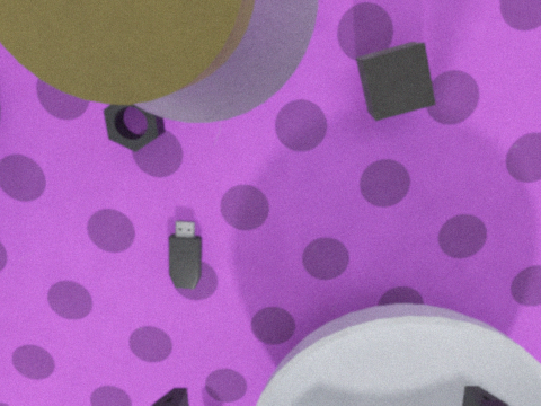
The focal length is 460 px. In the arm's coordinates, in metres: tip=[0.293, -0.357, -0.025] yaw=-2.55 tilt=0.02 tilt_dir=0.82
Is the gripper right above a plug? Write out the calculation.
Plug: at (185, 255)
Spot straight below the gripper: (321, 334)
Gap right in the picture ≈ -0.059 m
Gap up in the picture ≈ 0.027 m
Picture right, in the arm's axes = (cos(yaw), sin(yaw)) = (cos(-2.55), sin(-2.55)) = (-0.830, -0.558)
Picture up, in the arm's axes = (-sin(yaw), cos(yaw)) = (0.558, -0.830)
Move = gap right * picture right + gap up * picture up = -0.059 * (-0.830, -0.558) + 0.027 * (0.558, -0.830) = (0.064, 0.011) m
Target = tip + move = (0.293, -0.357) + (0.064, 0.011) = (0.357, -0.346) m
Length of the move = sqrt(0.064^2 + 0.011^2) = 0.065 m
Lined up (within 0.02 m)? 0.065 >= 0.02, so no
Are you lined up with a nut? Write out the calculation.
Nut: at (123, 131)
Spot straight below the gripper: (321, 334)
Gap right in the picture ≈ -0.077 m
Gap up in the picture ≈ 0.081 m
Picture right, in the arm's axes = (cos(yaw), sin(yaw)) = (cos(-2.55), sin(-2.55)) = (-0.830, -0.558)
Picture up, in the arm's axes = (-sin(yaw), cos(yaw)) = (0.558, -0.830)
Move = gap right * picture right + gap up * picture up = -0.077 * (-0.830, -0.558) + 0.081 * (0.558, -0.830) = (0.109, -0.024) m
Target = tip + move = (0.293, -0.357) + (0.109, -0.024) = (0.402, -0.381) m
Length of the move = sqrt(0.109^2 + (-0.024)^2) = 0.112 m
Lined up (within 0.02 m)? 0.112 >= 0.02, so no
